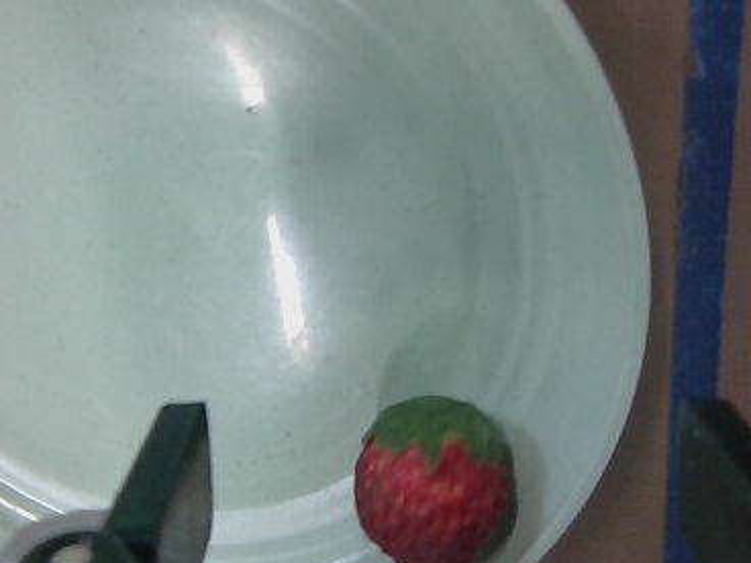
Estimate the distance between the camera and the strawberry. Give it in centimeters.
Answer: 18.9 cm
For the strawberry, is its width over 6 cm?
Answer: no
